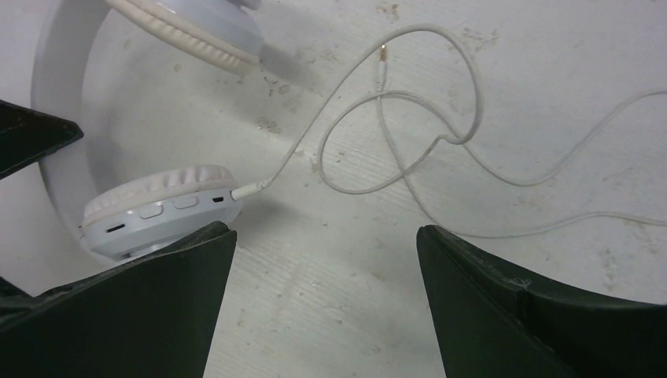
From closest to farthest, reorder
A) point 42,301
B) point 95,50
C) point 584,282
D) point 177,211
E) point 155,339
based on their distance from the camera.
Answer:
point 42,301, point 155,339, point 177,211, point 584,282, point 95,50

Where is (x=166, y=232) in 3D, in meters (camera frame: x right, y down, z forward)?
(-0.083, 0.022, 0.171)

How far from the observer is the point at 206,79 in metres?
0.29

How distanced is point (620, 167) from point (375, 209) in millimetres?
175

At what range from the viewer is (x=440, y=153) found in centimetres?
25.8

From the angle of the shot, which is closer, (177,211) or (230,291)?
(177,211)

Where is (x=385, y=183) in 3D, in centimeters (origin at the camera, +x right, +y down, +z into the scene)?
(4.2, -0.4, 26.1)

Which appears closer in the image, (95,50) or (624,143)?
(624,143)

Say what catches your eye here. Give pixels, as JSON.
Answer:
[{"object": "cable", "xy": [394, 94]}]

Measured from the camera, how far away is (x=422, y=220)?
256 millimetres

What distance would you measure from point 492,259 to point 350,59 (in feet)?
0.71

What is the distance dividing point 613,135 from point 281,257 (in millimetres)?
260

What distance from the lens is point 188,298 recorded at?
0.10 metres

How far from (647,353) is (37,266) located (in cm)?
40.4

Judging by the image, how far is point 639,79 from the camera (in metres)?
0.24

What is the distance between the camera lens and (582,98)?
0.25 meters

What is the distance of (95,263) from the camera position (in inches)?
11.60

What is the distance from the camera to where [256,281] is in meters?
0.27
